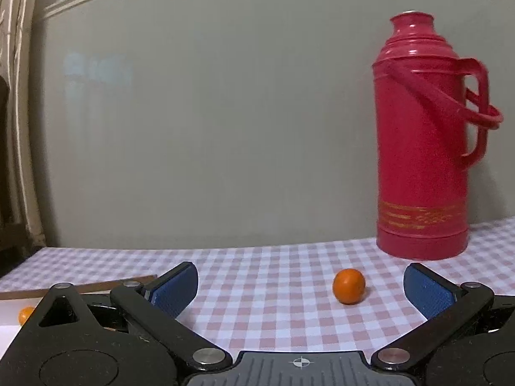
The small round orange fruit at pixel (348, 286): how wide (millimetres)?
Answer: 38 mm
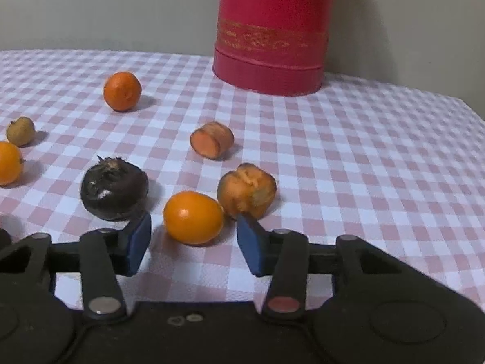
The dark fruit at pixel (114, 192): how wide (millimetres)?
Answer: 42 mm
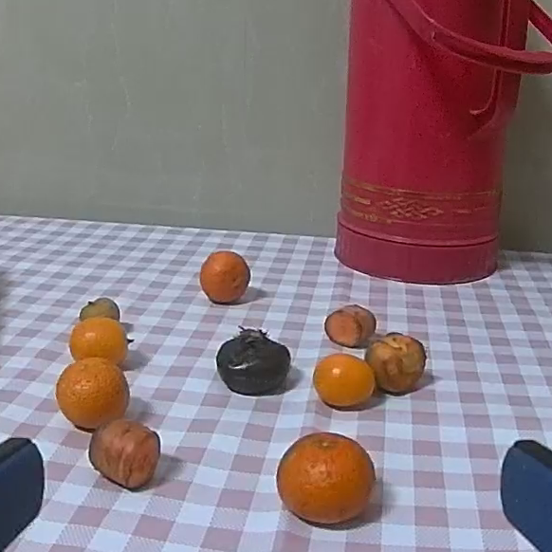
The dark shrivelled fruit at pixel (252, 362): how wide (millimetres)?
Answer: 43 mm
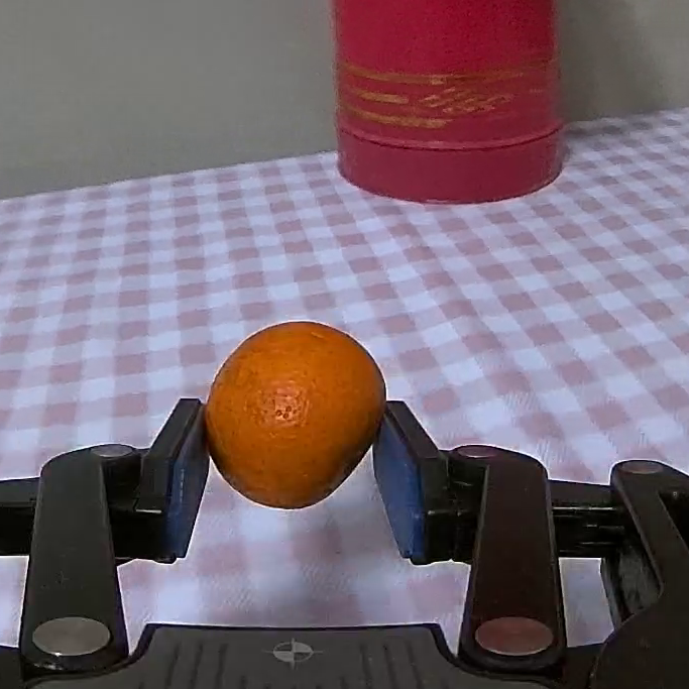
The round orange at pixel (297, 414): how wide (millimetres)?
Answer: 36 mm
